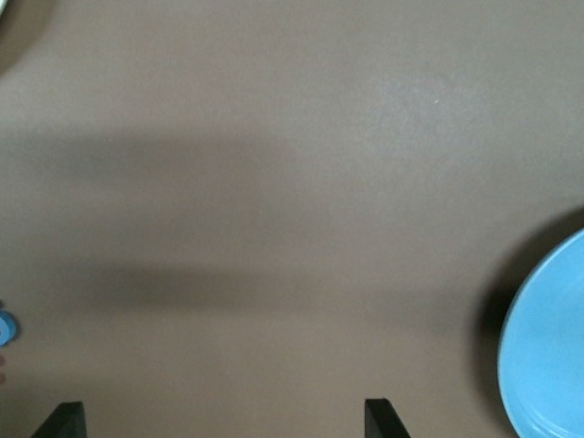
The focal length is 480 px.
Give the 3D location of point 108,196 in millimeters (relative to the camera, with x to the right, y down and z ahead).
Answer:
(-121, -15, 304)

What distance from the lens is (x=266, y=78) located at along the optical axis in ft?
0.973

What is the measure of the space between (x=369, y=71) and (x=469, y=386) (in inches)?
8.90

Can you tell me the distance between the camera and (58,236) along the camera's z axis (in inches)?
12.09

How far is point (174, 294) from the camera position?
31.7 cm

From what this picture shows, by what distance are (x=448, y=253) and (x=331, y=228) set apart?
80mm

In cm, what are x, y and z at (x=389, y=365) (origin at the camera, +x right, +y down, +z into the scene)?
(6.8, 10.2, 33.3)

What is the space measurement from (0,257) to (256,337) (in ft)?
0.603

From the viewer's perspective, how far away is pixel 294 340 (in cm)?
32.7

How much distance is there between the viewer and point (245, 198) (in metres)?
0.309

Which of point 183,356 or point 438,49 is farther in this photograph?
point 183,356

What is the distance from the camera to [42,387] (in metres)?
0.325

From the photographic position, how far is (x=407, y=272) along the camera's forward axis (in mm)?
322

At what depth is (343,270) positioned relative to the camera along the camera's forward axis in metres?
0.320

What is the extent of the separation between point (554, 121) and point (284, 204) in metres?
0.177

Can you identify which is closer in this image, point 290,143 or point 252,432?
point 290,143

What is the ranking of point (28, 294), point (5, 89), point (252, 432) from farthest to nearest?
1. point (252, 432)
2. point (28, 294)
3. point (5, 89)

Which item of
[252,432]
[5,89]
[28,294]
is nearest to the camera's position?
[5,89]

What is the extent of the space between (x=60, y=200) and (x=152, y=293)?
0.284 feet

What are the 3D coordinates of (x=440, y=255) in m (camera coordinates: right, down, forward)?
(0.098, 0.024, 0.321)

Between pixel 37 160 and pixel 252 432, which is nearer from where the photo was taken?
pixel 37 160

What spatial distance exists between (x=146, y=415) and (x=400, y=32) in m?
0.310

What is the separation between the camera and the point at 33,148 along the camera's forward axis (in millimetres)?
297
